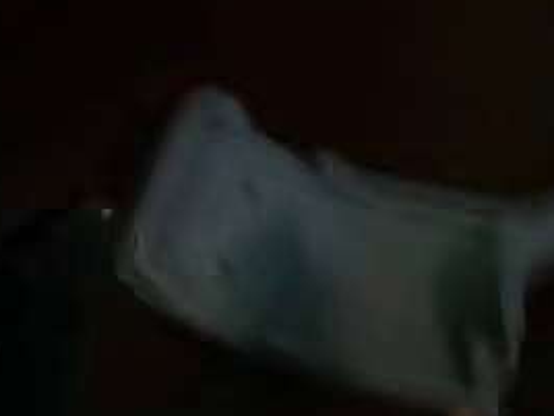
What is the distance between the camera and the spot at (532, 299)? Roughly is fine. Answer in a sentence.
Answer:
The distance from the camera to the spot at (532, 299) is 0.20 metres.
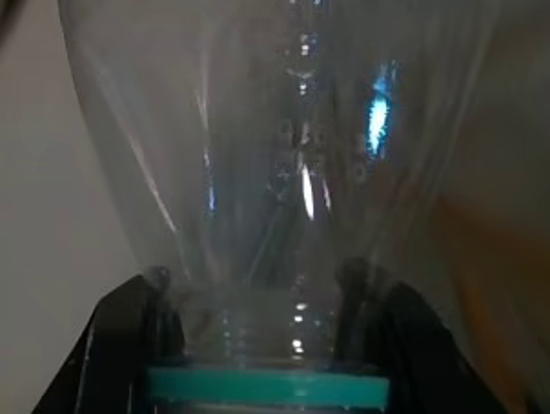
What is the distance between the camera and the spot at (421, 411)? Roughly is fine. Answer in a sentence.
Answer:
The distance from the camera to the spot at (421, 411) is 0.08 metres.
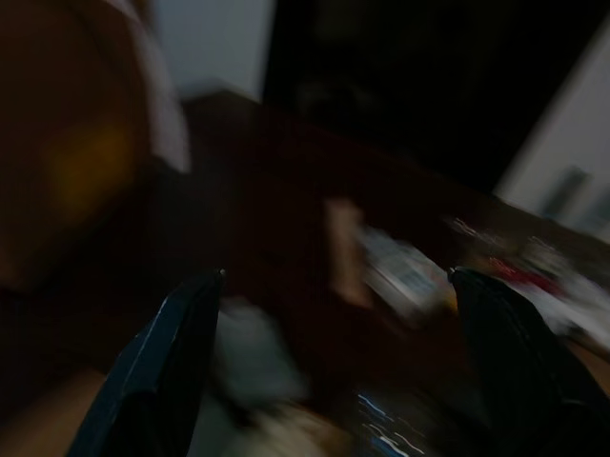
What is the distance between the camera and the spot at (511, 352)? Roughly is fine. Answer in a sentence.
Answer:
The distance from the camera to the spot at (511, 352) is 0.08 metres.
